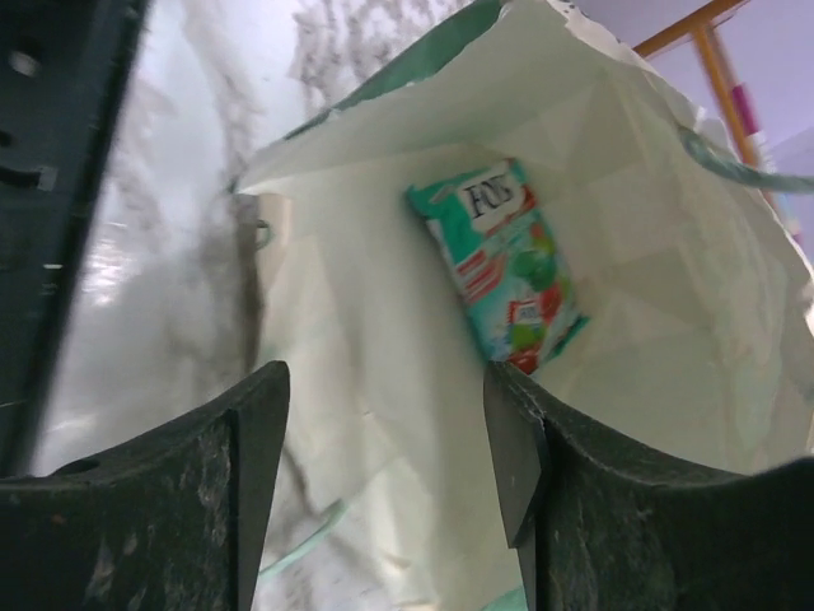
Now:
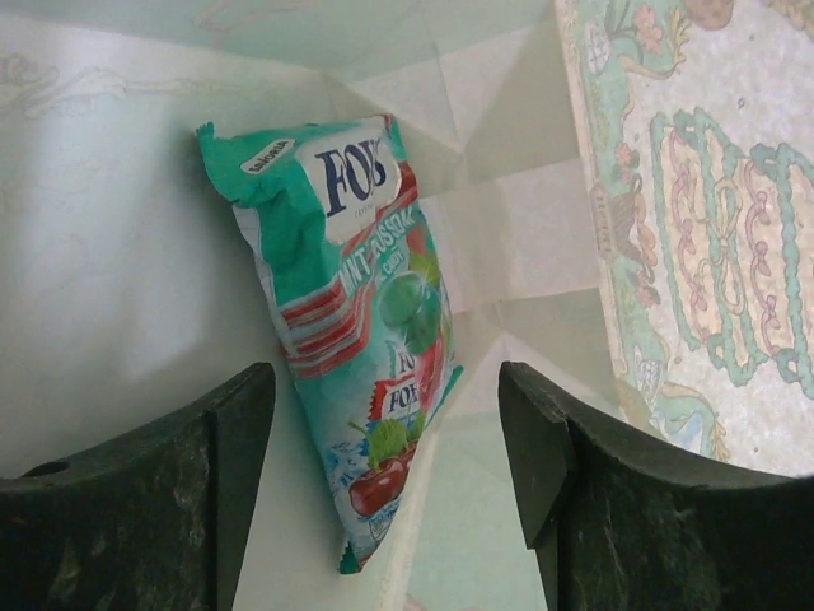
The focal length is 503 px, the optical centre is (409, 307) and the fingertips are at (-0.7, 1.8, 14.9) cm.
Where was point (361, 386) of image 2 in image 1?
[501, 303]
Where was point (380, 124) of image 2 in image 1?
[505, 164]
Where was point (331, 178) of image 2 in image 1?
[473, 200]
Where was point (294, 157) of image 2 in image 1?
[452, 192]
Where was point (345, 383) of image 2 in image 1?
[491, 302]
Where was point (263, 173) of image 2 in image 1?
[439, 202]
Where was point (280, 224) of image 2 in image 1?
[449, 225]
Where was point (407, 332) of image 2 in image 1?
[530, 280]
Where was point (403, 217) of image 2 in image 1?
[526, 218]
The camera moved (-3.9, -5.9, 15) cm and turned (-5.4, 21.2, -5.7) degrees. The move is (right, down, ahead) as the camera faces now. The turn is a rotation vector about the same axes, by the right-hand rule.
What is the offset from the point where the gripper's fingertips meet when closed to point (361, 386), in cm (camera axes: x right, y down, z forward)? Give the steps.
Same point in image 1: (501, 303)
Lens distortion: small
Corrected for the turn = (501, 303) rotated by (5.4, -21.2, 5.7) degrees = (315, 255)
Parallax in y = 255 - 386 = -131 px
Pixels from centre = 255 - 307 = -52 px
Depth = (focal length * move down - pixels from centre * move ahead) / parallax = (503 * (-5.9) - (-52) * 15) / (-131) = (-2967.7 - (-780)) / (-131) = -2187.7 / (-131) = 16.7 cm
Right of the camera = (x - centre x) * depth / focal length = (361 - 409) * 16.7 / 503 = -1.6 cm
Down from the camera = (y - centre y) * depth / focal length = (386 - 307) * 16.7 / 503 = 2.6 cm
Offset = (right, down, depth) - fingertips = (-1.6, 2.6, 16.7) - (-0.7, 1.8, 14.9) = (-0.9, 0.8, 1.8) cm
Between the fingers? no
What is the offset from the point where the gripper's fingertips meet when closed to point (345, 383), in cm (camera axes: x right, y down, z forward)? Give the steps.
Same point in image 1: (491, 302)
Lens distortion: small
Corrected for the turn = (491, 302) rotated by (5.4, -21.2, 5.7) degrees = (305, 253)
Parallax in y = 253 - 383 = -130 px
Pixels from centre = 253 - 307 = -54 px
Depth = (focal length * move down - pixels from centre * move ahead) / parallax = (503 * (-5.9) - (-54) * 15) / (-130) = (-2967.7 - (-810)) / (-130) = -2157.7 / (-130) = 16.6 cm
Right of the camera = (x - centre x) * depth / focal length = (345 - 409) * 16.6 / 503 = -2.1 cm
Down from the camera = (y - centre y) * depth / focal length = (383 - 307) * 16.6 / 503 = 2.5 cm
Offset = (right, down, depth) - fingertips = (-2.1, 2.5, 16.6) - (-0.7, 1.8, 14.9) = (-1.4, 0.7, 1.7) cm
Between the fingers? maybe
